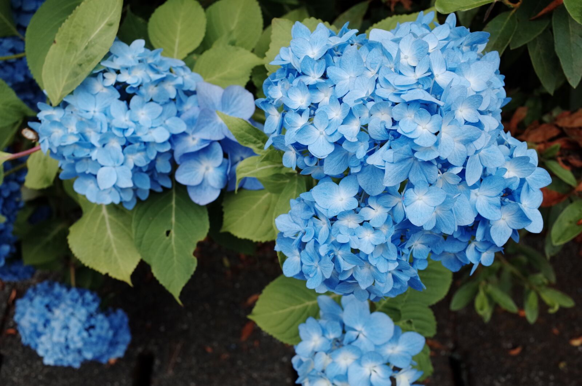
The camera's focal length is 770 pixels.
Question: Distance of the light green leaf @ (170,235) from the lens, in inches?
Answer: roughly 30.4 inches

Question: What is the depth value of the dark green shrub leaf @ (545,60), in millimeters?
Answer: roughly 781 millimeters

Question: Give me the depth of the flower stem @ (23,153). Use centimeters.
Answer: roughly 73.9 centimeters

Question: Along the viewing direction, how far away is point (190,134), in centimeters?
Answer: roughly 72.6 centimeters

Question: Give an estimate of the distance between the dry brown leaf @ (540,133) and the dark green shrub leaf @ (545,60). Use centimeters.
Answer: roughly 8.0 centimeters

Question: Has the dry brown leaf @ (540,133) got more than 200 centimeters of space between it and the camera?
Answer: no

